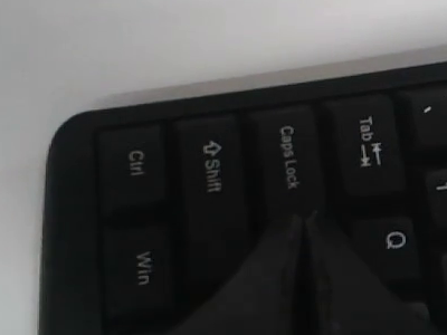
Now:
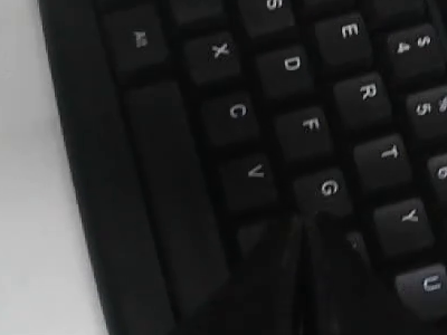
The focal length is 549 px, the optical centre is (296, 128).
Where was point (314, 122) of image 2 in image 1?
out of view
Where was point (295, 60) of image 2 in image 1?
out of view
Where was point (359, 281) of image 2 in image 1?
on the gripper
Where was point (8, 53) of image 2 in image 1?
out of view
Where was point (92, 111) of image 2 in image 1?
out of view
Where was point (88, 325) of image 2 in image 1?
out of view
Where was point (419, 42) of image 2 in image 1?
out of view
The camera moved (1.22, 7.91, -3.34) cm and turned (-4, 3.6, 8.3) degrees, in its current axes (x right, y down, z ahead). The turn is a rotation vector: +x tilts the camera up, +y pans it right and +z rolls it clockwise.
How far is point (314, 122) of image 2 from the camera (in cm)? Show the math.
In image 1: out of view, so can't triangulate
Depth by eye ~ 15.7 cm
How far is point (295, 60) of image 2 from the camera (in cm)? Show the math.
In image 1: out of view, so can't triangulate
Depth by eye ~ 15.9 cm
